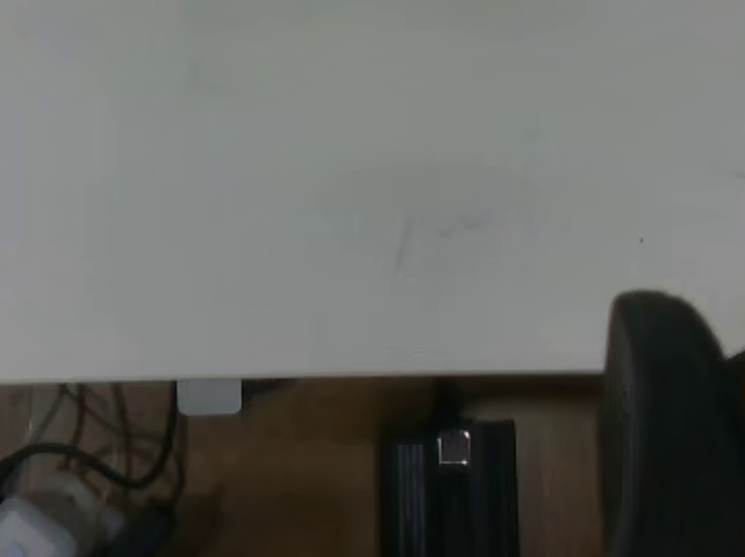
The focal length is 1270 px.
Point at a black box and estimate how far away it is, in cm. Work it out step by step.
Position in the image: (448, 497)
Endpoints: (381, 497), (517, 497)
Span in pixels = 517 - 381 = 136 px
Actual span ≈ 12.3 cm
Distance = focal length × actual span / span in pixels = 1270 × 12.3 / 136 = 114.9 cm
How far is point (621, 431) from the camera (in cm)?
10.7
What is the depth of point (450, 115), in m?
0.41
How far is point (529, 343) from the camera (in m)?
0.39
